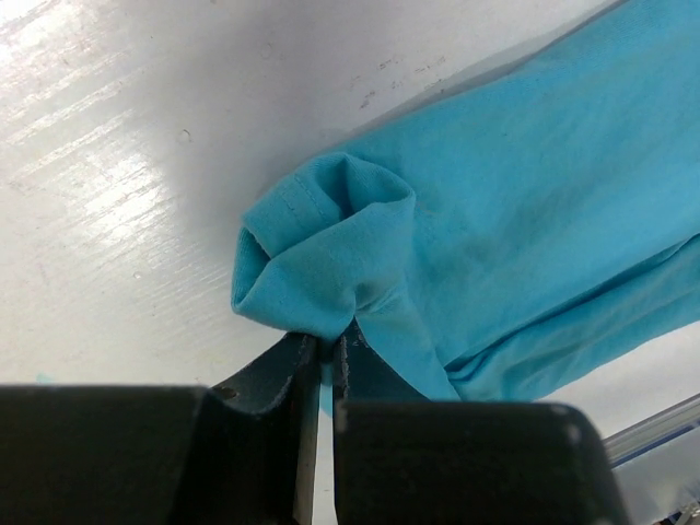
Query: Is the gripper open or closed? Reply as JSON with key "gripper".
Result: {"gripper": "closed"}
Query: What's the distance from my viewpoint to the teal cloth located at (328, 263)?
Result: 0.125 m.
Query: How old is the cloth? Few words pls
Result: Can't tell from a photo.
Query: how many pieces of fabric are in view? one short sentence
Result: There is one piece of fabric.
